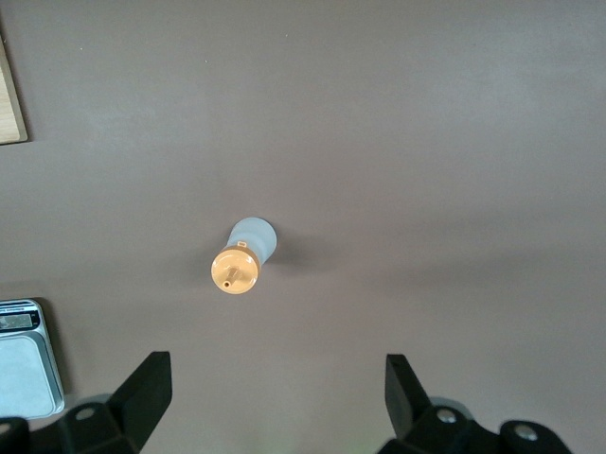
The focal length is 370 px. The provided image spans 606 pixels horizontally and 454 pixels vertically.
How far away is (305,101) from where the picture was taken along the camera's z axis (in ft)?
1.694

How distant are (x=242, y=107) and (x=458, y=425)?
1.623 ft

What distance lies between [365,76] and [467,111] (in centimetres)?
15.2

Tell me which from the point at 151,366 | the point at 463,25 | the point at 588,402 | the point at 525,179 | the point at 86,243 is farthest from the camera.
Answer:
the point at 588,402

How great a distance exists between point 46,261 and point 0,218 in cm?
9.4

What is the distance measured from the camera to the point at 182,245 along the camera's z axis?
1.853ft

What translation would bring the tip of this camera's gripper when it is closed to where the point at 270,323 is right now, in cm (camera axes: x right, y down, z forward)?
(-4.6, 9.4, 42.5)

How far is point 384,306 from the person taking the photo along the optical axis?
0.578 m

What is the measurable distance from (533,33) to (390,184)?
276mm

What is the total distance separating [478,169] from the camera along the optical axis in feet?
1.742

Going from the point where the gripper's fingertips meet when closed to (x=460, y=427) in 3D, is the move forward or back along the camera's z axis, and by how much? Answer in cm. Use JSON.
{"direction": "back", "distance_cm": 6.4}

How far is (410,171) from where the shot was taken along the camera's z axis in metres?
0.534

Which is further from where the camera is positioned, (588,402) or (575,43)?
(588,402)

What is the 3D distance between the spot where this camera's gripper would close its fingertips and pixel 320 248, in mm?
399

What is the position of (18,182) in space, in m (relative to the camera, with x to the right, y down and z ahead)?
(-0.435, -0.070, 0.550)

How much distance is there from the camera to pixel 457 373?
600 millimetres

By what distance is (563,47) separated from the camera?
1.621ft

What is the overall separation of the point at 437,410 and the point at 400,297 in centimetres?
48.0

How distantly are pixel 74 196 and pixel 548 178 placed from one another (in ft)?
2.322

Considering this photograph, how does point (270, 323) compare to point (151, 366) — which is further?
point (270, 323)

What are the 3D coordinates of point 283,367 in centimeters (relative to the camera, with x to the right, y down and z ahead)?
(-3.6, 23.0, 60.5)

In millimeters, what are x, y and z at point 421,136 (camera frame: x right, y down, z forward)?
(167, -132, 523)

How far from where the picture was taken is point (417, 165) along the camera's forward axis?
0.532m

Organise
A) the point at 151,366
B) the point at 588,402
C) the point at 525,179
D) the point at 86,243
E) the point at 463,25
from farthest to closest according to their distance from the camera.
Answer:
the point at 588,402 → the point at 86,243 → the point at 525,179 → the point at 463,25 → the point at 151,366

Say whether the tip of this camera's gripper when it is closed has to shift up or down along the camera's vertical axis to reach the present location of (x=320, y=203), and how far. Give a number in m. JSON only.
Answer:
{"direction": "up", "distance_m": 0.096}

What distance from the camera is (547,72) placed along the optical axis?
50.1 centimetres

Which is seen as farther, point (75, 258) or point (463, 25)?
point (75, 258)
